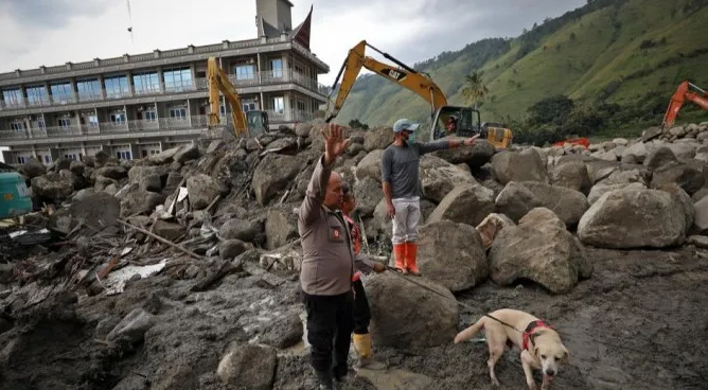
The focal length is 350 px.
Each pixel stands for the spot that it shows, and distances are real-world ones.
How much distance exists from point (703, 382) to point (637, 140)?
909 inches

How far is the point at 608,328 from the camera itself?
374 centimetres

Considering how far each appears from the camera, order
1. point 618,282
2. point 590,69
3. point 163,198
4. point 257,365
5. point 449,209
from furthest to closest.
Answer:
point 590,69
point 163,198
point 449,209
point 618,282
point 257,365

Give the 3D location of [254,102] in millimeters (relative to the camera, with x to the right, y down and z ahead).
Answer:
(-7880, -7387, 28042)

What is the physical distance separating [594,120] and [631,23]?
2097 inches

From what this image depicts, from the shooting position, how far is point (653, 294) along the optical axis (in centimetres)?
441

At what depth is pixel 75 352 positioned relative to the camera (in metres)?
3.85

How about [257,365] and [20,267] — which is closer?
[257,365]

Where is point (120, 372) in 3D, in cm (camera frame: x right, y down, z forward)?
(-240, 182, 361)

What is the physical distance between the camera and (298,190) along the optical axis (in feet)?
30.3

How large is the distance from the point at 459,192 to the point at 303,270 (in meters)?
4.06

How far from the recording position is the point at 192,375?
10.4ft

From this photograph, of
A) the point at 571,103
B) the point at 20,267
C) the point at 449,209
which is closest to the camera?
the point at 449,209

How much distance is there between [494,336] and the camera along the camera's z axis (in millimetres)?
2905

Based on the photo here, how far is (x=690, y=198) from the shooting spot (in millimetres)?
6537

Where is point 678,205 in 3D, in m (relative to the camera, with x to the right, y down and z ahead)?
(5.21, 0.16, 5.59)

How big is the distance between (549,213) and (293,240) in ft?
15.2

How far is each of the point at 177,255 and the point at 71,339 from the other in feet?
13.0

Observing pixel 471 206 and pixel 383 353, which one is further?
pixel 471 206

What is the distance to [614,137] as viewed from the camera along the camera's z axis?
30385mm

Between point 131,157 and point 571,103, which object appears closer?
point 131,157

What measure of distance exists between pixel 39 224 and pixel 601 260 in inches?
555

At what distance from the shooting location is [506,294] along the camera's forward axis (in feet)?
14.9
